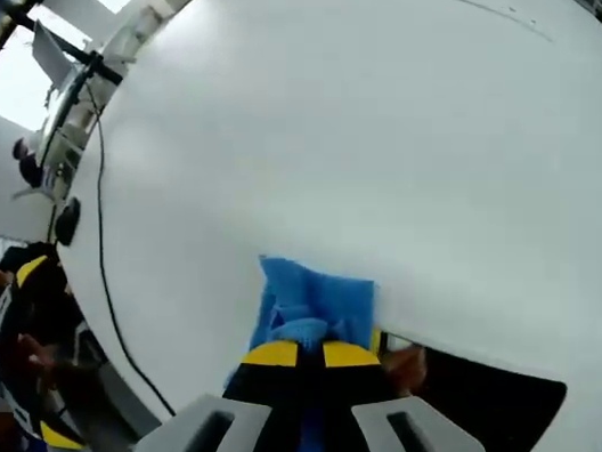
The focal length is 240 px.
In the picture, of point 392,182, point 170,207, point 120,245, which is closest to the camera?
point 392,182

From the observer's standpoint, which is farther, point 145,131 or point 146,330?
point 145,131

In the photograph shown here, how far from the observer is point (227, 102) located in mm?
226

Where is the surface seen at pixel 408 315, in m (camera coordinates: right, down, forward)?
(0.069, 0.057, 0.136)

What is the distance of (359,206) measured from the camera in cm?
16.1

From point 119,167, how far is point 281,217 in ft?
1.00

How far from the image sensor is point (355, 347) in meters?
0.09

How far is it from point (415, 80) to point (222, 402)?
0.25 m

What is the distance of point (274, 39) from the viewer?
23.2 cm

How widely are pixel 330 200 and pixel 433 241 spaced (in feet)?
0.25

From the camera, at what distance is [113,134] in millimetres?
339

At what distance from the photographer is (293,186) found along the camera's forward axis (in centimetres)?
17.9

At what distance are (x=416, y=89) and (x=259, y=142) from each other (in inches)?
5.74

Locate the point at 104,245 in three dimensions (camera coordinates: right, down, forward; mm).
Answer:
(-289, 28, 266)

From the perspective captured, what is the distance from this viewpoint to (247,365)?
79 millimetres

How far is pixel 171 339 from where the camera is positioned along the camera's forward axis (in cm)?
19.0

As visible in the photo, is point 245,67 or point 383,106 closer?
point 383,106

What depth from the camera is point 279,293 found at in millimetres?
120

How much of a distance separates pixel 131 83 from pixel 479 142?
2.107 feet

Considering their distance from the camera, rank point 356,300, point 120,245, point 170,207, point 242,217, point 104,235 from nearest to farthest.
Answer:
point 356,300 → point 242,217 → point 170,207 → point 120,245 → point 104,235

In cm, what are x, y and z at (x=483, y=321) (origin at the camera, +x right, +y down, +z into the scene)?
(12.3, 6.3, 11.7)

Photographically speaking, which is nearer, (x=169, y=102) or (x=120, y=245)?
(x=120, y=245)

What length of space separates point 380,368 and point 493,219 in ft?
0.43
